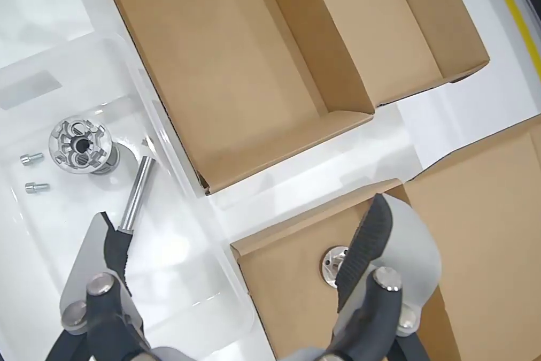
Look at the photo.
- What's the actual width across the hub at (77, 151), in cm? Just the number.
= 6
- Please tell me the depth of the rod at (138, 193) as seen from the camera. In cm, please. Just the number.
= 31
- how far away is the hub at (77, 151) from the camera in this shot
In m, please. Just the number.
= 0.26
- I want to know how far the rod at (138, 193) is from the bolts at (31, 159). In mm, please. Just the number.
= 131
